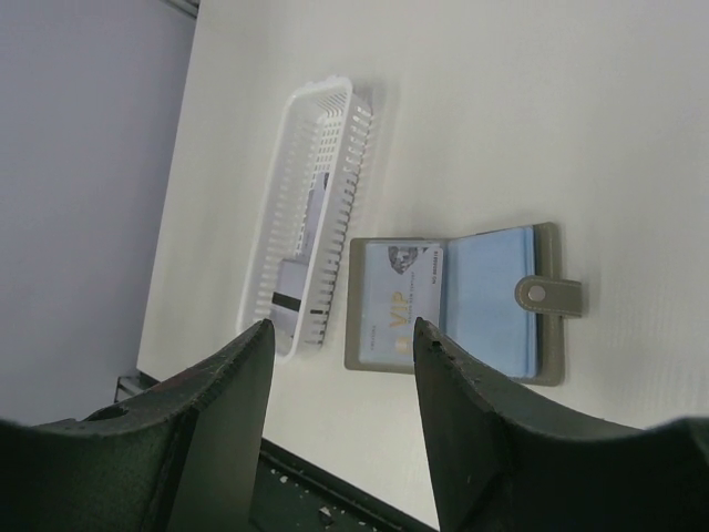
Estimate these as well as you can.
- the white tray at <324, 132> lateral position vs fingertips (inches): left by 1.1
